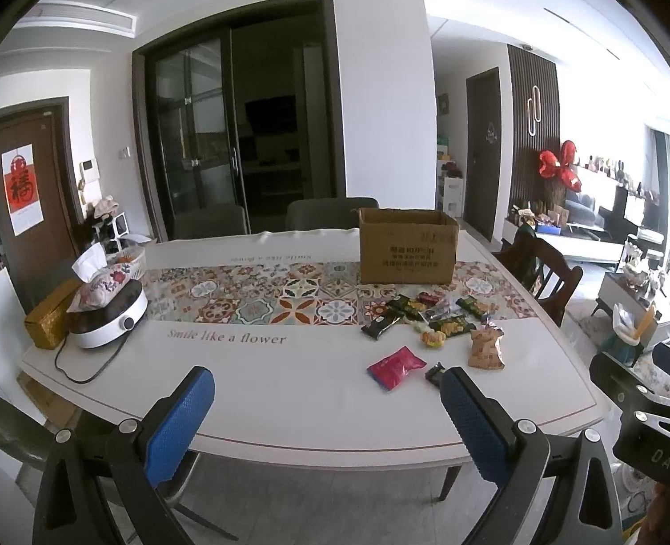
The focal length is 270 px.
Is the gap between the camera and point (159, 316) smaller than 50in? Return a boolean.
true
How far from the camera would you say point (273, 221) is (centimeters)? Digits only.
204.2
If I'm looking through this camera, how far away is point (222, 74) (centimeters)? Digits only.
142.1
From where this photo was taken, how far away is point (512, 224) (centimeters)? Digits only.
225.9
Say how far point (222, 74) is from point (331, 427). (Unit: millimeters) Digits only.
2088
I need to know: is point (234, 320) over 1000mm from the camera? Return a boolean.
false
